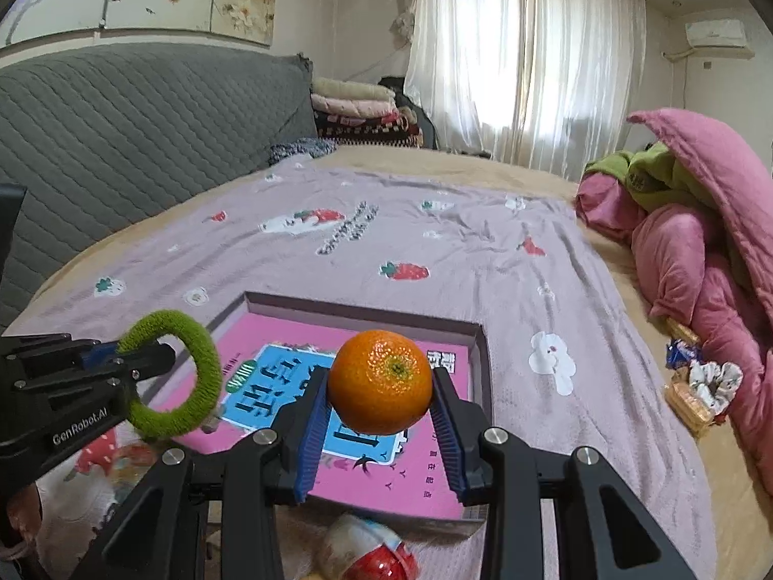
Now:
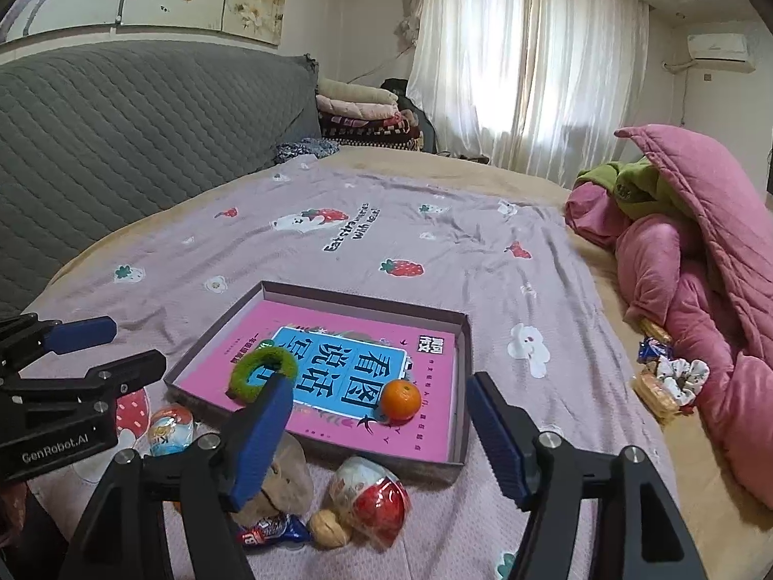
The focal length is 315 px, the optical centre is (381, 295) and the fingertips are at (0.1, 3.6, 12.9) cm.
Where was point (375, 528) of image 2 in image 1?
out of view
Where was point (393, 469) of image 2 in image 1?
[395, 525]
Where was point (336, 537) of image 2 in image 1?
out of view
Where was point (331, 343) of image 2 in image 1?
[323, 363]
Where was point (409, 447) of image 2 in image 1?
[416, 494]
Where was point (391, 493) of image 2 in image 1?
[390, 563]
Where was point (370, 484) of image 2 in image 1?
[363, 553]
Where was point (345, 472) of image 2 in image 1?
[333, 535]
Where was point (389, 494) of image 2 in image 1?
[387, 565]
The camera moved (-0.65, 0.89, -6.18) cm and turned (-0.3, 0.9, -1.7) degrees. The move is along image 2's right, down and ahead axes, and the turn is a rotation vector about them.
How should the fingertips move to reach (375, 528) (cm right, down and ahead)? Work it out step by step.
Same point in image 1: out of view, so can't triangulate
Depth by eye ~ 17.5 cm
Right of the camera ~ -0.4 cm
Down from the camera ~ 16.1 cm
From the fingertips = (right, down, depth) - fingertips = (-0.4, 16.1, 17.5) - (0.1, 3.6, 12.9) = (-0.5, 12.5, 4.6) cm
Would closing now pinch that exact spot? no
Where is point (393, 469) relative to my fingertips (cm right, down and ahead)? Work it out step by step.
Same point in image 1: (395, 525)
Lens distortion: too large to triangulate
Depth by eye ~ 23.5 cm
Right of the camera ~ 0.9 cm
Down from the camera ~ 14.5 cm
From the fingertips = (right, down, depth) - fingertips = (0.9, 14.5, 23.5) - (0.1, 3.6, 12.9) = (0.8, 10.9, 10.6) cm
Would closing now pinch that exact spot? no
